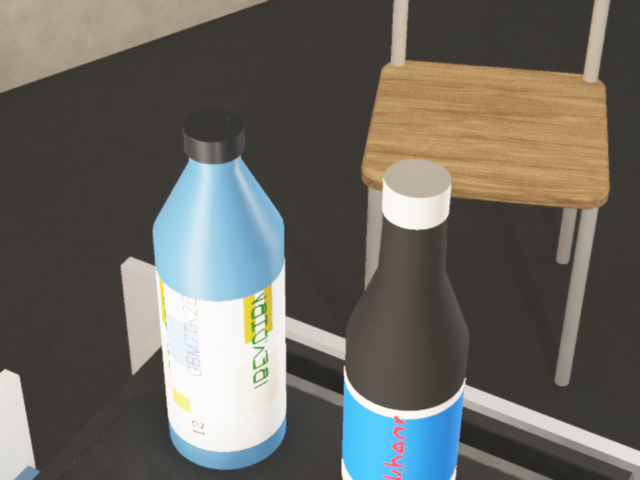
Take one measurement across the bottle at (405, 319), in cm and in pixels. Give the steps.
Real size: about 5.5 cm
Edge pixels: (350, 318), (465, 322)
Size in pixels = sqrt((465 - 350)^2 + (322 - 318)^2) = 115 px
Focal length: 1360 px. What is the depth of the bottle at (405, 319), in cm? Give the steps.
Distance = focal length * real size / size in pixels = 1360 * 5.5 / 115 = 65.0 cm
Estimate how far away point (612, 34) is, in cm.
373.3
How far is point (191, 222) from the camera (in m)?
0.681
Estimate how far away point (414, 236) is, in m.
0.606
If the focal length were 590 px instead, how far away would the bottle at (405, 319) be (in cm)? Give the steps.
Distance = focal length * real size / size in pixels = 590 * 5.5 / 115 = 28.2 cm
